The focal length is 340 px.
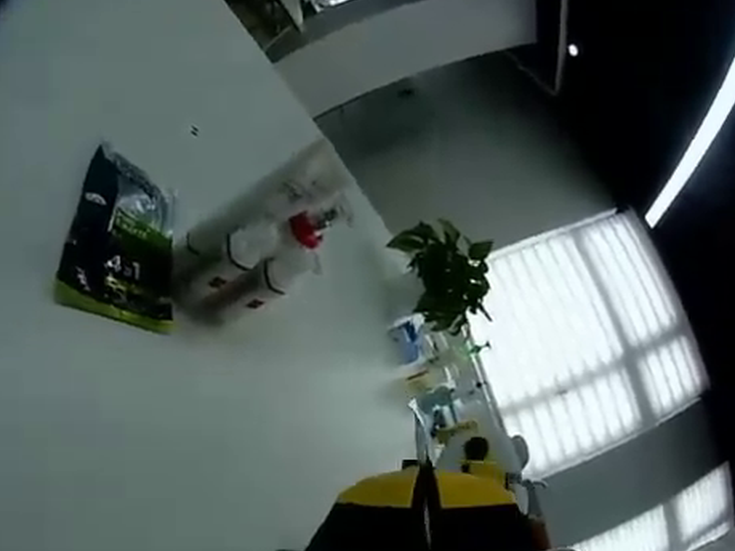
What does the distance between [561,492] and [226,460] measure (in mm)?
2450

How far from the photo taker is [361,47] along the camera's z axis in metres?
2.165

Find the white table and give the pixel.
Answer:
(87, 438)

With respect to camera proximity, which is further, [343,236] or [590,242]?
[590,242]

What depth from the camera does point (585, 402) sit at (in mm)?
1876

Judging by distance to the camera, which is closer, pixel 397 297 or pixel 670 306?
pixel 397 297

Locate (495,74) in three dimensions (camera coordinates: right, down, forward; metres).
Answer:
(1.264, -2.229, 3.015)

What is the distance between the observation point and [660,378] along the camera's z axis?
1.699 m

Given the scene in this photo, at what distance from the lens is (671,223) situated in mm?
1910

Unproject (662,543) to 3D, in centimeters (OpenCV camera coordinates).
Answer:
(219.0, 203.1, 118.4)

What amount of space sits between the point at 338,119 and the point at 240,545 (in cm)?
372.7

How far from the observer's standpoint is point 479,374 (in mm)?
2222

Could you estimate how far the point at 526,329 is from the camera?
2204mm

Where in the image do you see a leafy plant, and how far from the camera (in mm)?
(445, 271), 1010 mm

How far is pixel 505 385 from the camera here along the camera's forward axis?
2129mm

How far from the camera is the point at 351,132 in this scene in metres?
3.275

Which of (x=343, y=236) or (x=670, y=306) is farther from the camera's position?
(x=670, y=306)

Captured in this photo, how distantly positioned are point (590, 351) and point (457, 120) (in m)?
2.356

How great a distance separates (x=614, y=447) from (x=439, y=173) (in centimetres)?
260.3

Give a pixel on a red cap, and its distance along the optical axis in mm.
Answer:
[308, 231], 301 mm

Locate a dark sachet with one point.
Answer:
(116,239)
